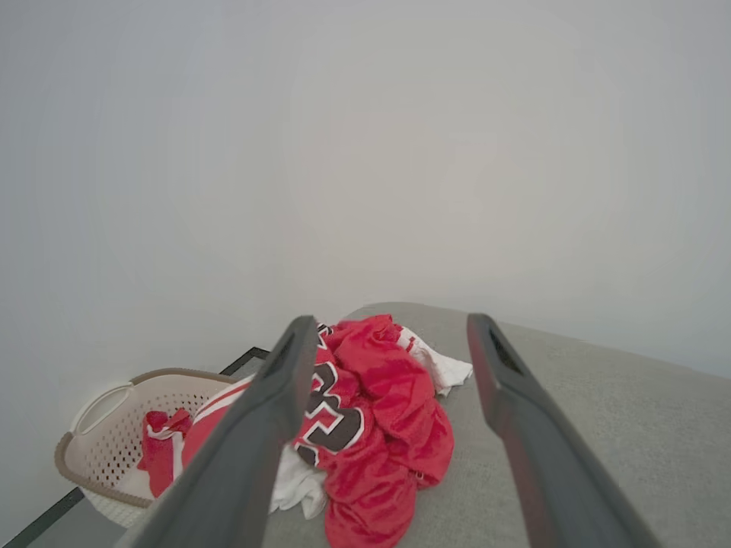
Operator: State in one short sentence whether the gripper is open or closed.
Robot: The gripper is open.
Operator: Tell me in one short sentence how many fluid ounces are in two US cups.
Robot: Two US cups hold 16 US fluid ounces.
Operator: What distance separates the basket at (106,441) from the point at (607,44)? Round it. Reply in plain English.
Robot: About 95 cm, straight-line.
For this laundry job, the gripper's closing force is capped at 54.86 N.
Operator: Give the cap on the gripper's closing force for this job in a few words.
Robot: 54.86 N
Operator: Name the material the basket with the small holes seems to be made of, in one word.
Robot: Plastic
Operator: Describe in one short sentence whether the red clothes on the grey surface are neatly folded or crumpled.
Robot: The red clothes are crumpled in a loose pile.
